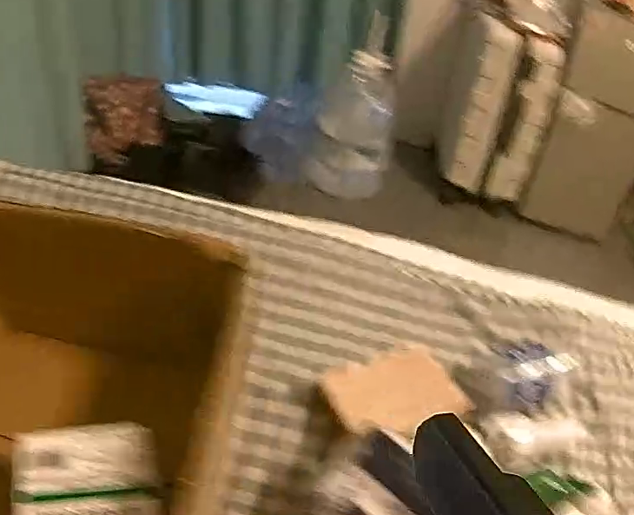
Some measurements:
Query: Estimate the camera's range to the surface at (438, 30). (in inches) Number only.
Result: 72.2
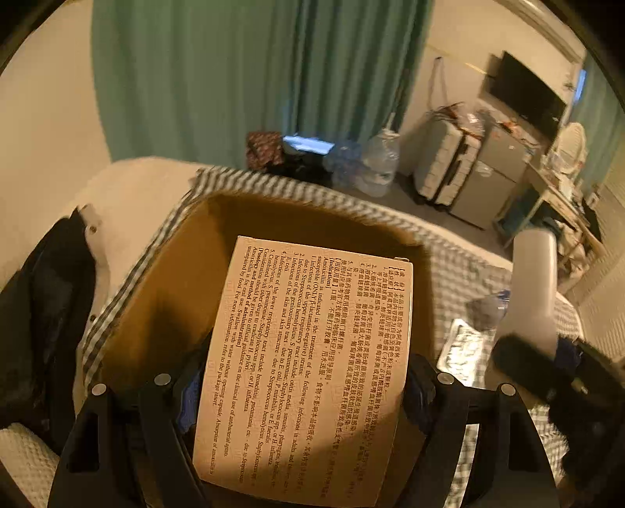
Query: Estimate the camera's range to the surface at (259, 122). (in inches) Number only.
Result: 57.0
